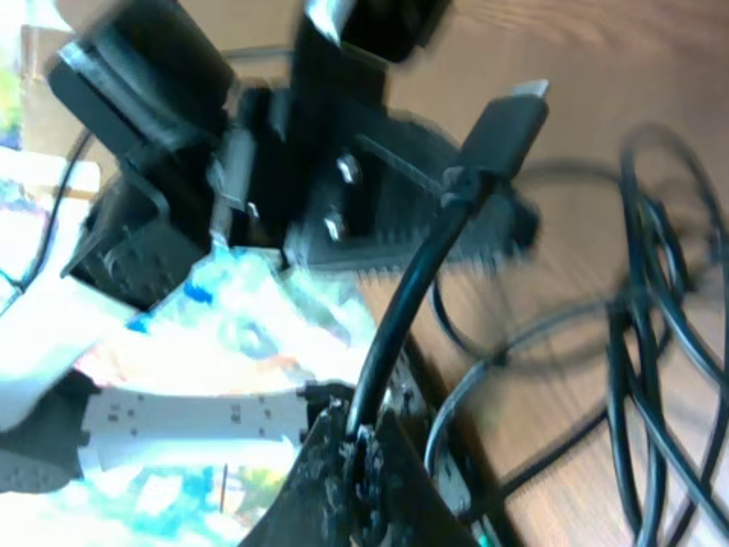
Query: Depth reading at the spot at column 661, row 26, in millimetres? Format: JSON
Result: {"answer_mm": 364}
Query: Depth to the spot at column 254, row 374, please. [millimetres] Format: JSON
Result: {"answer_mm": 1159}
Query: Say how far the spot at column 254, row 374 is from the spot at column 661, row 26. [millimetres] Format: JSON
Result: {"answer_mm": 1018}
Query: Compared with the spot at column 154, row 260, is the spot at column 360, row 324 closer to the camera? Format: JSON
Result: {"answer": false}
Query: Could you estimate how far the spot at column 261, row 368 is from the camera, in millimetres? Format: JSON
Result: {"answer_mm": 1158}
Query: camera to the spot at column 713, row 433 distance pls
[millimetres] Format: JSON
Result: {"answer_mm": 287}
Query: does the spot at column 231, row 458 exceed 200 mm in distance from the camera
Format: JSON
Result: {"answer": true}
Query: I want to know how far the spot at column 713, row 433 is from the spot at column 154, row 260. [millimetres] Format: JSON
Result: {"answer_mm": 329}
